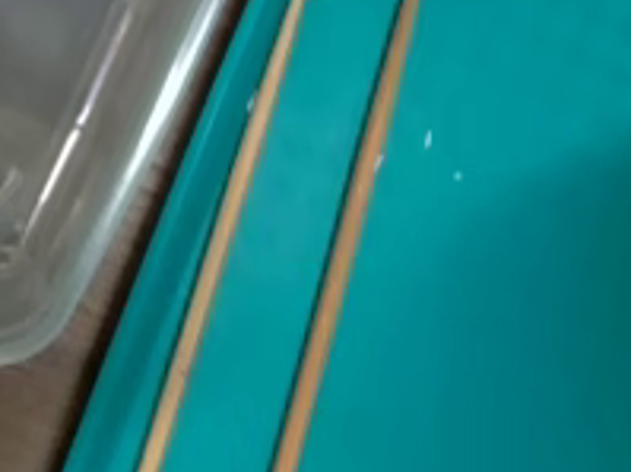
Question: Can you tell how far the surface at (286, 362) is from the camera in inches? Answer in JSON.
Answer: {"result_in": 14.4}

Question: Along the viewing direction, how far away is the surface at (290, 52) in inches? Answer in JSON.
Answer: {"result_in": 14.2}

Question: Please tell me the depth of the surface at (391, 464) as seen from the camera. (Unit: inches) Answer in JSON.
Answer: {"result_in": 15.0}

